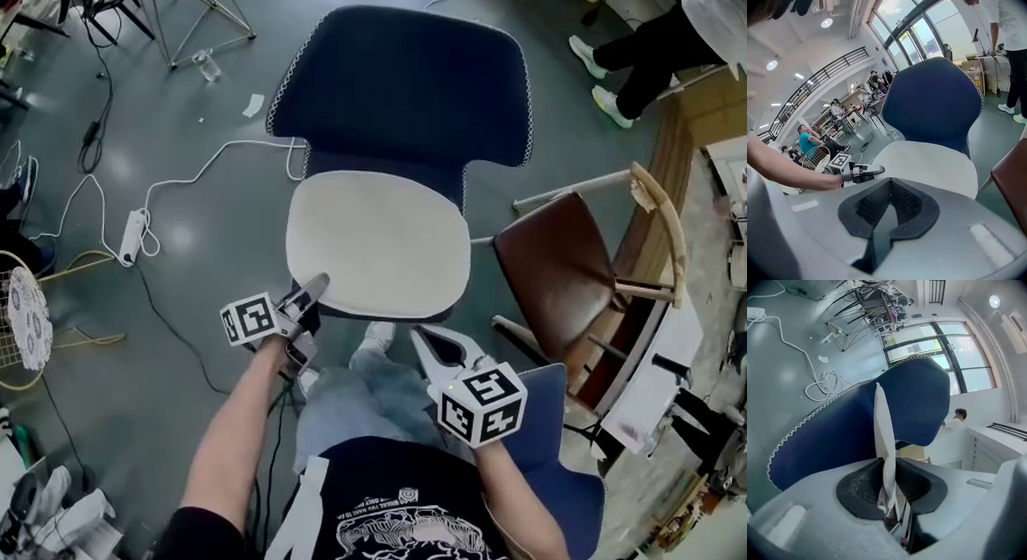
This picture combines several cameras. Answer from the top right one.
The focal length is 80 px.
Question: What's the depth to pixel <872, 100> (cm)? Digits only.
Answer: 122.4

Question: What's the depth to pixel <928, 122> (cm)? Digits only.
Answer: 35.1

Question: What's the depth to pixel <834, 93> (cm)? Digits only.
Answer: 426.8

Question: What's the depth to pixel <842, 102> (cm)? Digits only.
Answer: 450.3

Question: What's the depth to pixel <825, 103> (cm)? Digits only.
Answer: 461.0

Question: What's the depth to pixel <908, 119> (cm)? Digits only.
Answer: 39.5

